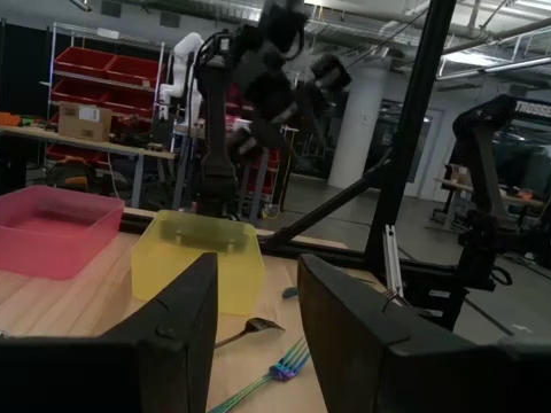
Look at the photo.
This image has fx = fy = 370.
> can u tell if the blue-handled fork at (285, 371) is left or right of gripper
right
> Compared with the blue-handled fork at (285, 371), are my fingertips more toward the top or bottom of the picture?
top
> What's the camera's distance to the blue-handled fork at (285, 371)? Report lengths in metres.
0.408
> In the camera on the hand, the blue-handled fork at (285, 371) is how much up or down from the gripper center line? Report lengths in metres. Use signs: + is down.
0.251
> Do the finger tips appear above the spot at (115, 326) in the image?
yes
